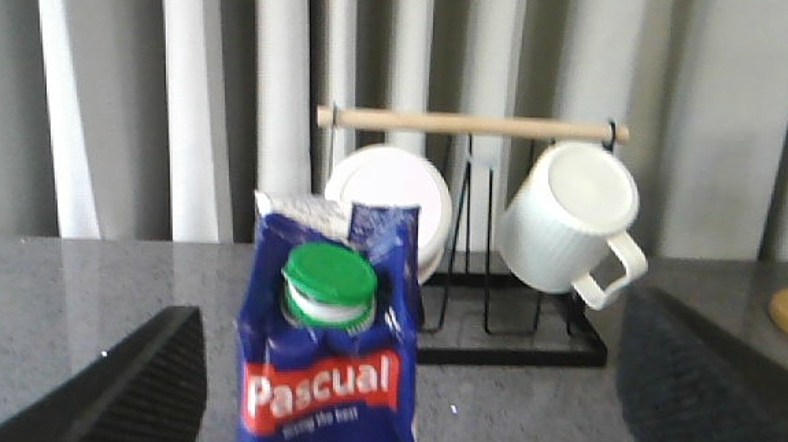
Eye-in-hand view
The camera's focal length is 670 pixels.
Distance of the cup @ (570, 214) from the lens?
17.9 inches
